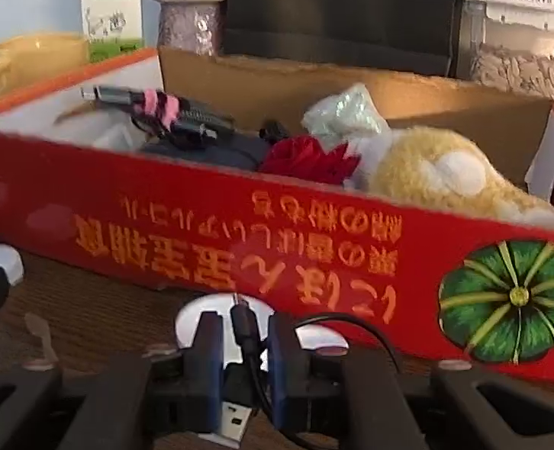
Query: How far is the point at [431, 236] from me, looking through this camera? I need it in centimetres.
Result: From where the picture was taken, the point at [431, 236] is about 20.3 centimetres away.
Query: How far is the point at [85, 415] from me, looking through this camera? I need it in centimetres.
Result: From where the picture was taken, the point at [85, 415] is about 7.3 centimetres away.
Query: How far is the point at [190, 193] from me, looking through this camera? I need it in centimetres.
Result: From where the picture was taken, the point at [190, 193] is about 23.0 centimetres away.
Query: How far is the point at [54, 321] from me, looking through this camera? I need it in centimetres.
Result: From where the picture was taken, the point at [54, 321] is about 24.1 centimetres away.
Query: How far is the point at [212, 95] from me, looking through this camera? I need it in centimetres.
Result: From where the picture was taken, the point at [212, 95] is about 45.9 centimetres away.
